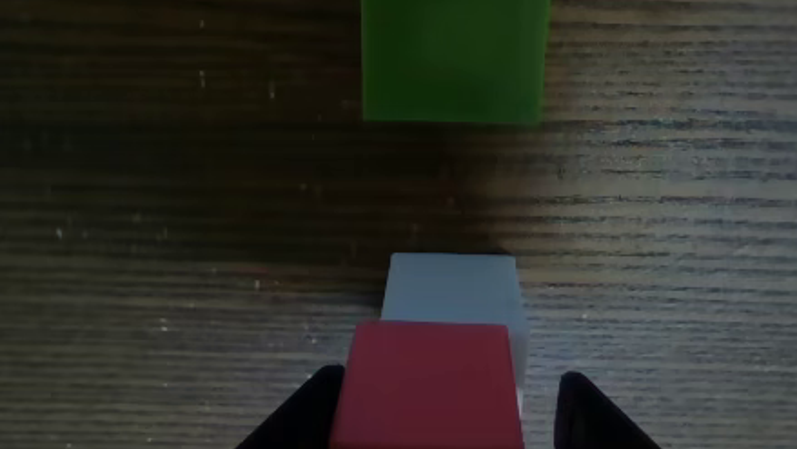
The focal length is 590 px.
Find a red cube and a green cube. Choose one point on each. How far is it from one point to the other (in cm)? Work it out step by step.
Red cube: at (425, 413), depth ≈ 8.1 cm
Green cube: at (454, 26), depth ≈ 8.5 cm
Difference in the image plane ≈ 5.4 cm
Depth difference = 8.5 − 8.1 = 0.4 cm
Straight-line distance = √(difference in the image plane² + depth difference²) = √(5.4² + 0.4²) = 5.4 cm
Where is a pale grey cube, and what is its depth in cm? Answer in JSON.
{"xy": [452, 293], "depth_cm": 11.1}
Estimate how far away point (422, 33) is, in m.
0.09
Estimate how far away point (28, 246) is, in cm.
12.3
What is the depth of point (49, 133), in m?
0.11
